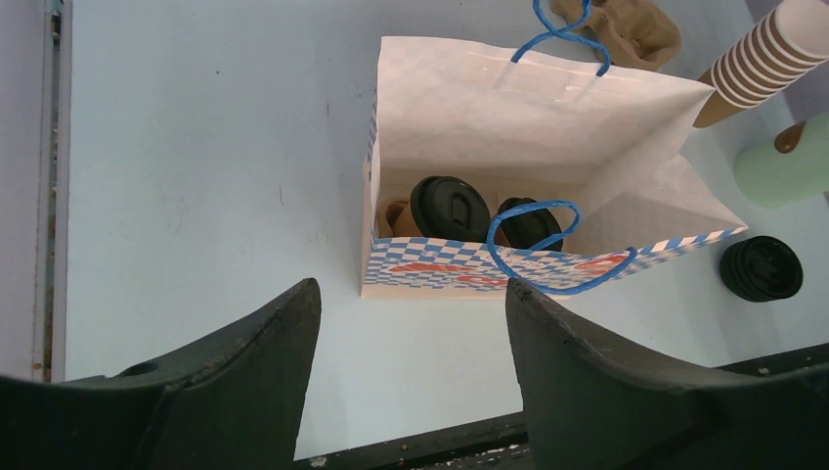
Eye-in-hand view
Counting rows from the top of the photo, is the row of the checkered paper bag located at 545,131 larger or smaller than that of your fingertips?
smaller
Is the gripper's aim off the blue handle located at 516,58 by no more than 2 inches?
no
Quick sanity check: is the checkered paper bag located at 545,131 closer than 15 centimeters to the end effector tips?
no
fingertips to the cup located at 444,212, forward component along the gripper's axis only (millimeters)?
181 millimeters
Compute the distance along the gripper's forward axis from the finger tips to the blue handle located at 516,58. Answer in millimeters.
235 millimeters
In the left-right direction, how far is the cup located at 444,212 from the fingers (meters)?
0.028 meters to the right
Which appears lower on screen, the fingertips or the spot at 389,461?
the spot at 389,461
